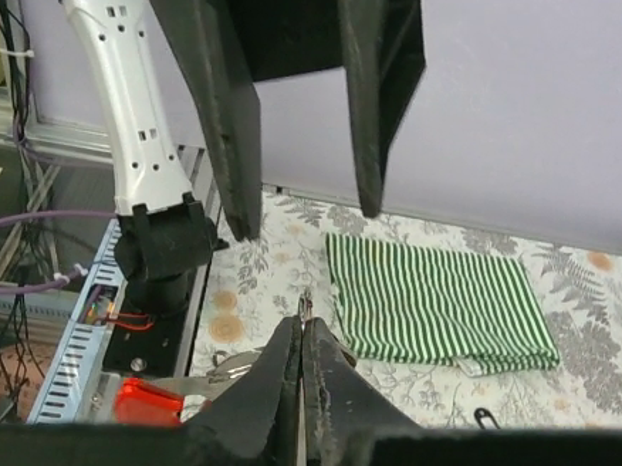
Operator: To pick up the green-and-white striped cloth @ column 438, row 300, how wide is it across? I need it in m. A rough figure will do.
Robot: About 0.27m across.
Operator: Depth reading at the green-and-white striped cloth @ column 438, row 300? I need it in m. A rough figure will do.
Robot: Approximately 0.71m.
